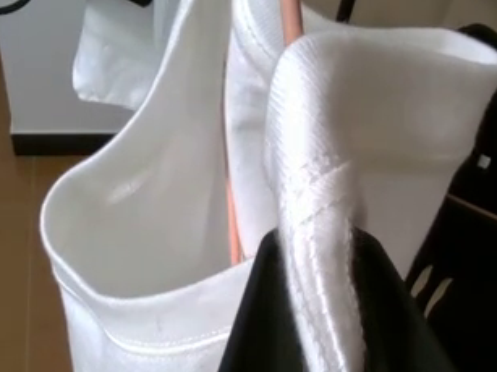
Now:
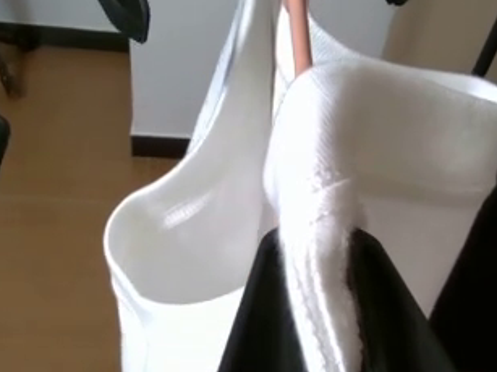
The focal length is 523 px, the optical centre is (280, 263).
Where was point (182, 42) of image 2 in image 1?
[53, 34]
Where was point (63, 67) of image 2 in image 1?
out of view
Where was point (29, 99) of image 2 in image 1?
out of view
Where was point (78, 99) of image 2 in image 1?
out of view
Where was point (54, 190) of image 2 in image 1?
out of view
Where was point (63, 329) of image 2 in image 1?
out of view
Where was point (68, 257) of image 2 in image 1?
out of view
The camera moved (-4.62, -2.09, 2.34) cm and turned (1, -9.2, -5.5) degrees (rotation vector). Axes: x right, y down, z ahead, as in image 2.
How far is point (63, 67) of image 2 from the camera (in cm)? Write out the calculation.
In image 1: out of view, so can't triangulate
Depth ≈ 206.9 cm
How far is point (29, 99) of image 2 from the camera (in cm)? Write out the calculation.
In image 1: out of view, so can't triangulate
Depth ≈ 189.9 cm
